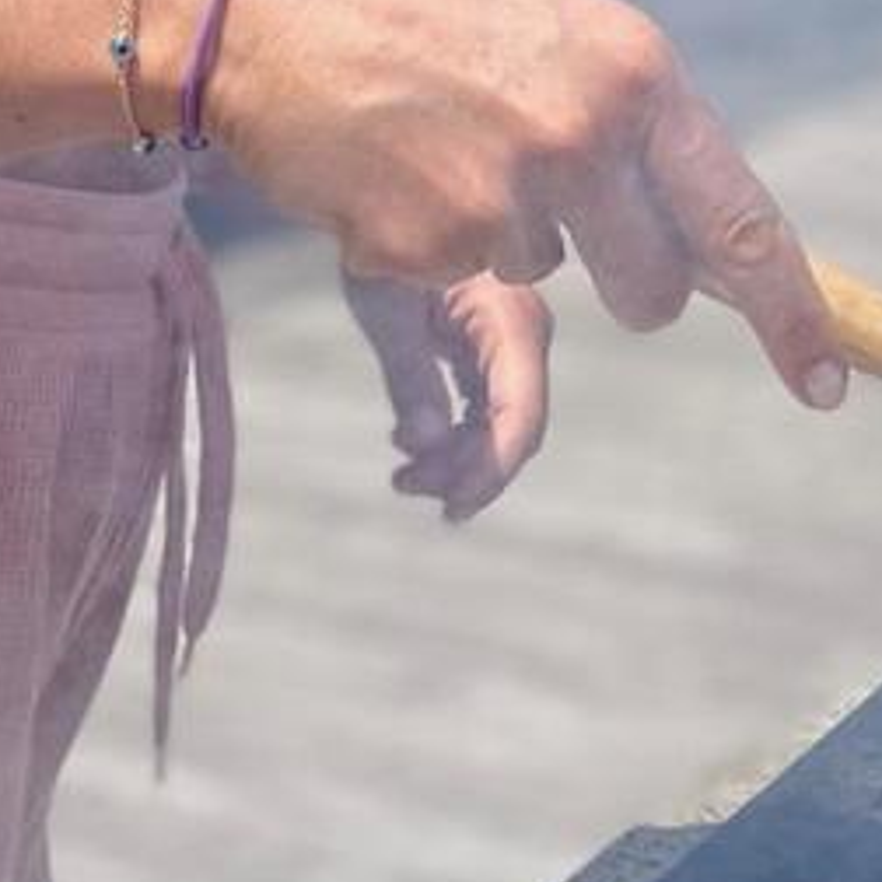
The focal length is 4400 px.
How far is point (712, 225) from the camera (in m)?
0.967
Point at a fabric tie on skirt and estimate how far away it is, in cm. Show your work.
Location: (215, 470)
Endpoints: (159, 778), (194, 239)
Apparent span = √((194 - 159)² + (778 - 239)²) = 540 px
Physical span ≈ 15.0 cm
Distance = focal length · physical span / apparent span = 4400 · 15.0 / 540 = 122.2 cm
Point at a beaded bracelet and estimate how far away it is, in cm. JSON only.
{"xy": [131, 12], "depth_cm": 95.7}
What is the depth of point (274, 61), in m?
0.945
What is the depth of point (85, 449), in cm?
114.1
